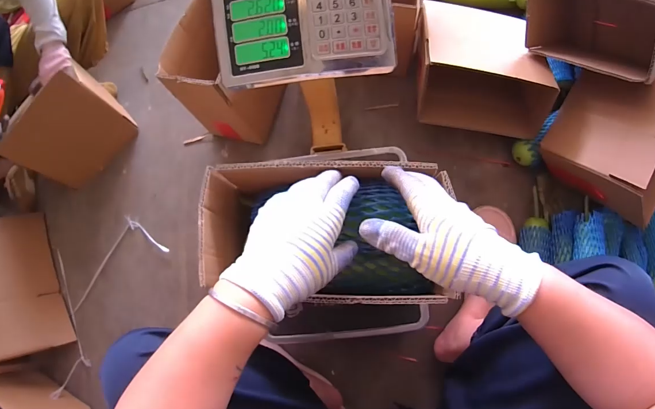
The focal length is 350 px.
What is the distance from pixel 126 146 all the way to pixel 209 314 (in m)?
0.720

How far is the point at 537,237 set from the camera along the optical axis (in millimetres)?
603

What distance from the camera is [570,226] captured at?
55.7 centimetres

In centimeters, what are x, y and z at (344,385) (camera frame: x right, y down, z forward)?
(2.8, 34.4, 60.7)

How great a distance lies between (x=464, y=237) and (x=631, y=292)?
185 millimetres

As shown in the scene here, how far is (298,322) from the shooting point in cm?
57.3

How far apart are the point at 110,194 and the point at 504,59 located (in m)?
0.919

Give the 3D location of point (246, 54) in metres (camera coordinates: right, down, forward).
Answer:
(-0.110, -0.198, 0.430)

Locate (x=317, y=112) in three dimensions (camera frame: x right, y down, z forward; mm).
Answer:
(-20, -175, 655)

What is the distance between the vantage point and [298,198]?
0.323 m

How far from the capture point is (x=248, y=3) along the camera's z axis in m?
0.401

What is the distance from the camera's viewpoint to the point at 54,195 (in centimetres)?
78.8

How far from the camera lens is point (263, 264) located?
0.267 meters

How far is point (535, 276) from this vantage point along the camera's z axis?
21.3 cm

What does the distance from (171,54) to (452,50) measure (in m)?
0.510

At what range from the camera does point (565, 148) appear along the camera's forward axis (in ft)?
1.761
